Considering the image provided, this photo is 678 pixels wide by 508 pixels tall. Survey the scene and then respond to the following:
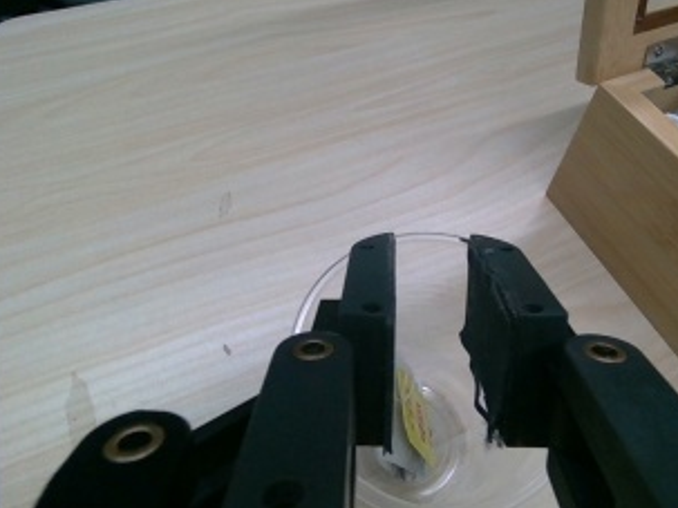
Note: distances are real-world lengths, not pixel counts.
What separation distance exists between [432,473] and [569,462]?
127 millimetres

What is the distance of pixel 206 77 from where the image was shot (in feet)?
1.065

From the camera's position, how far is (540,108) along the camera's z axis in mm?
298

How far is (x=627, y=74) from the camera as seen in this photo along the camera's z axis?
19.8 centimetres

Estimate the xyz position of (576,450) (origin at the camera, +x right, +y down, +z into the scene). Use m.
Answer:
(0.035, 0.029, 0.068)

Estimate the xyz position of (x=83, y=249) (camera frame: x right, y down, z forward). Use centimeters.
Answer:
(-12.5, -0.2, 25.5)

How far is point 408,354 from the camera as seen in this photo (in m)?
0.213

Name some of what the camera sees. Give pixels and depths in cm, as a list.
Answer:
- yellow tag (417, 424): 16.3 cm

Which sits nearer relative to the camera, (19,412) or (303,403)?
(303,403)

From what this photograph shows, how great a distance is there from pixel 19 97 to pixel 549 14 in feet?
1.213

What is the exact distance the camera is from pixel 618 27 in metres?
0.188

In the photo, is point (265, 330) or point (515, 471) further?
point (265, 330)

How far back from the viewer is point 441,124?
0.958ft

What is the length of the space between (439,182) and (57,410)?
0.207 meters

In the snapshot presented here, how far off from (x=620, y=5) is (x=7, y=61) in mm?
365

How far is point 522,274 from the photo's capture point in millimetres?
88

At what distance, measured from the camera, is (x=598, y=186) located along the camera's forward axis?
0.218m
